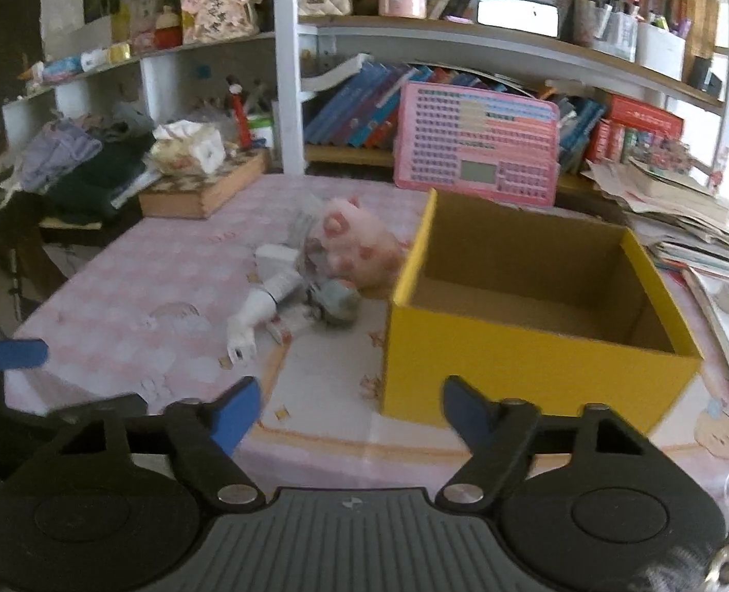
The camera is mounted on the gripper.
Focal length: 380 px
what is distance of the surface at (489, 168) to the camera around 26.3 inches
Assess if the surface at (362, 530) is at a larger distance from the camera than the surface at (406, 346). no
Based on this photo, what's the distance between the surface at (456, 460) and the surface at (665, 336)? around 8.1 inches
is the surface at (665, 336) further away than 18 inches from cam no
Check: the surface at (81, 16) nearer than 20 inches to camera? no
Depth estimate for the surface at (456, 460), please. around 10.6 inches
